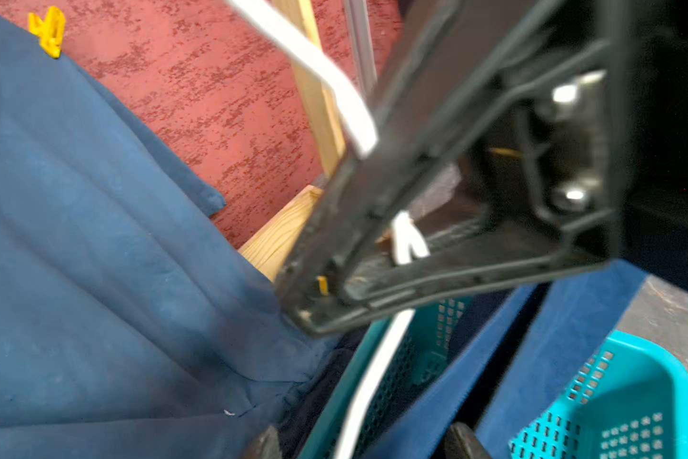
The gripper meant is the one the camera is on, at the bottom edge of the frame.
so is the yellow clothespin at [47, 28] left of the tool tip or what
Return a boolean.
True

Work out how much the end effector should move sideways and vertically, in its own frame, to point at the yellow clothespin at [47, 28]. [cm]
Left 28.2 centimeters and up 13.2 centimeters

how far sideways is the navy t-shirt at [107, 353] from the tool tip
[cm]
Left 17.3 centimeters

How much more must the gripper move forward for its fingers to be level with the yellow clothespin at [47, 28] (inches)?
11.1 inches

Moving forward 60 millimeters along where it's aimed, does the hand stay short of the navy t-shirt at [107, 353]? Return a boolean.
True

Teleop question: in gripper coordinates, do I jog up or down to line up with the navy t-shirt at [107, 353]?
Down

